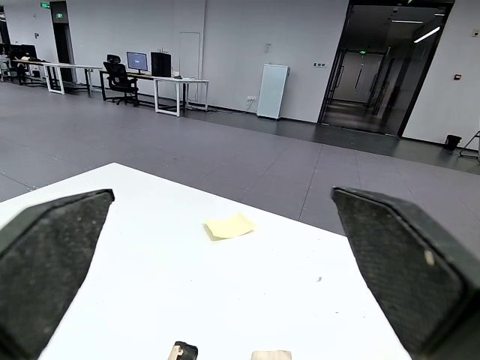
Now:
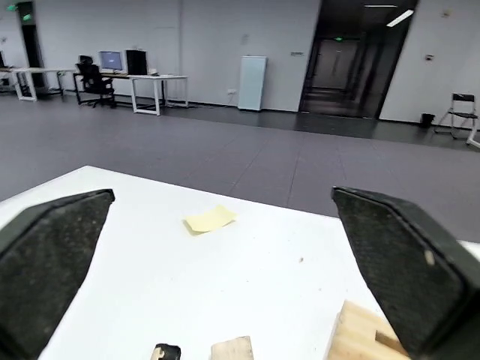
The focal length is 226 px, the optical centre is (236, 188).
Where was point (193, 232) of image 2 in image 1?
[214, 237]
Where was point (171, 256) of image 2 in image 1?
[191, 260]
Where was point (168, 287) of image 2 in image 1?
[188, 292]
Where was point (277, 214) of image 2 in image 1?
[297, 227]
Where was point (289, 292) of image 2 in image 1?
[308, 310]
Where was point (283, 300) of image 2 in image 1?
[303, 317]
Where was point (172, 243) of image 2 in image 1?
[192, 247]
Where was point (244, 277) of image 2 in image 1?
[263, 289]
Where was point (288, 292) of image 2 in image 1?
[308, 309]
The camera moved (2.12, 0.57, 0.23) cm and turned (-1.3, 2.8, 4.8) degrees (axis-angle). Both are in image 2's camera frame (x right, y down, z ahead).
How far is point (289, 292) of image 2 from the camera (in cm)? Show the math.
Same point in image 1: (308, 310)
Lens distortion: small
Corrected for the turn = (308, 310) rotated by (1.3, -2.8, -4.8) degrees = (305, 296)
Shift in x = 305 - 289 = 16 px
Pixels from centre = 305 - 236 = 69 px
Depth = (focal length · move right - pixels from centre · move ahead) / shift = (226 · 2.12 - 69 · 0.23) / 16 = (479.12 - 15.87) / 16 = 463.25 / 16 = 29.0 cm
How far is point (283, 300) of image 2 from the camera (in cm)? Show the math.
Same point in image 1: (303, 317)
Lens distortion: small
Corrected for the turn = (303, 317) rotated by (1.3, -2.8, -4.8) degrees = (300, 303)
Shift in x = 300 - 283 = 17 px
Pixels from centre = 300 - 236 = 64 px
Depth = (focal length · move right - pixels from centre · move ahead) / shift = (226 · 2.12 - 64 · 0.23) / 17 = (479.12 - 14.72) / 17 = 464.4 / 17 = 27.3 cm
